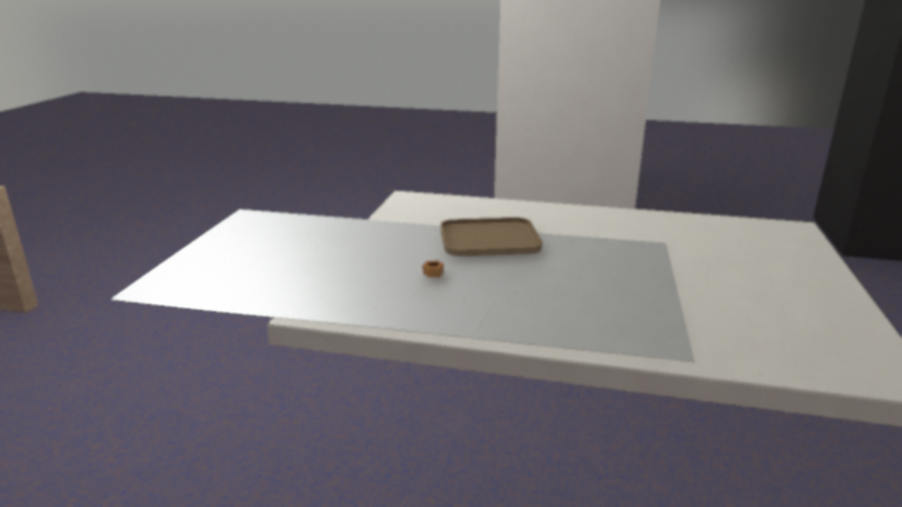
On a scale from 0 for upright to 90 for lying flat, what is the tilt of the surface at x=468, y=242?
Approx. 85°.
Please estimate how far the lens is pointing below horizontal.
Approx. 24°.
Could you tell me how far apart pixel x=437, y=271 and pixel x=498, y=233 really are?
Approx. 17.5 cm.
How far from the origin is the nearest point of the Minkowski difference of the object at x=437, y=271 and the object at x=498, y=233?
Approx. 4.9 cm.
